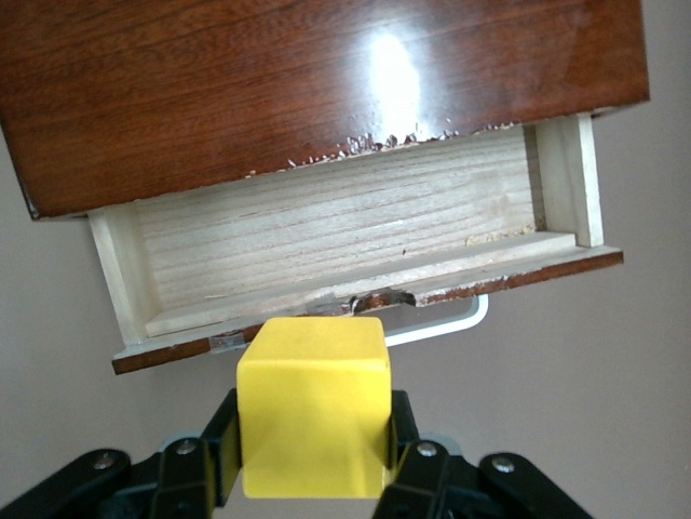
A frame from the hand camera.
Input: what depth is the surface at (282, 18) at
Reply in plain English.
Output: Around 0.210 m.
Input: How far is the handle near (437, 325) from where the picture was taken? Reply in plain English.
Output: Roughly 0.346 m from the viewpoint.
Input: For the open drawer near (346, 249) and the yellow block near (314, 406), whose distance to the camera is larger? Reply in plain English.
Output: Looks like the open drawer.
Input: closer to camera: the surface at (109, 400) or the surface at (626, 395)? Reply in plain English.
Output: The surface at (109, 400), it seems.
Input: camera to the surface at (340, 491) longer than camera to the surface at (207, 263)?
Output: No.
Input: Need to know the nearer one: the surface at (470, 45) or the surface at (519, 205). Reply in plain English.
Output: The surface at (470, 45), it seems.
